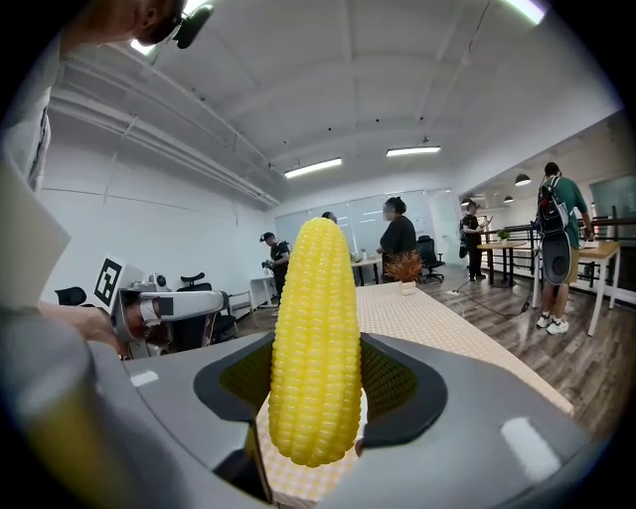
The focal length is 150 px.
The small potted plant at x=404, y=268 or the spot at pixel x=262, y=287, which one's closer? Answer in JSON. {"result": "small potted plant at x=404, y=268"}
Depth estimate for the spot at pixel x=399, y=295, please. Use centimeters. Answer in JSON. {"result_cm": 83.8}
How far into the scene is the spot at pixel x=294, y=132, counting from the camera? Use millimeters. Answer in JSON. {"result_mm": 2664}
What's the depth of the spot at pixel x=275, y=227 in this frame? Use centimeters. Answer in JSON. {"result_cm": 435.8}
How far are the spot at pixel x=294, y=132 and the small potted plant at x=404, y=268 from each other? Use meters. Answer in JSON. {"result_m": 3.465}
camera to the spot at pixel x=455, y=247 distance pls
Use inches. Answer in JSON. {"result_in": 130.4}
